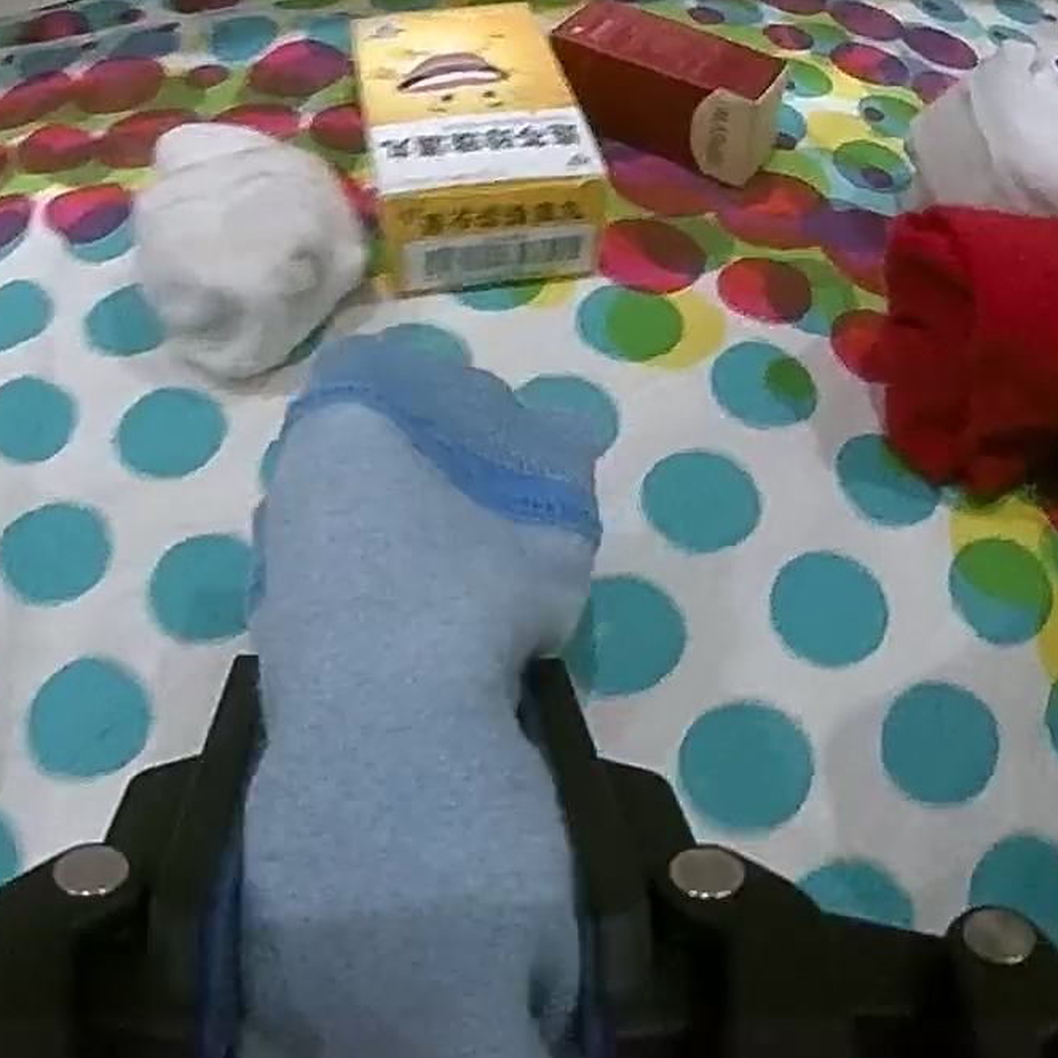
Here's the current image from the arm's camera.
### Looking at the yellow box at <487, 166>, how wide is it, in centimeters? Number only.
5.1

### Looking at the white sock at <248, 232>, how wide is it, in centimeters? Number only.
4.8

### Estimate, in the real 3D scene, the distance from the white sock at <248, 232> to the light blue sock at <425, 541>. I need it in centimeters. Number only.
11.0

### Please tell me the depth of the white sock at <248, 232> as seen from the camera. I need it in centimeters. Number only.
19.8

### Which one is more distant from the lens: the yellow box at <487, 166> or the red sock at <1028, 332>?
yellow box

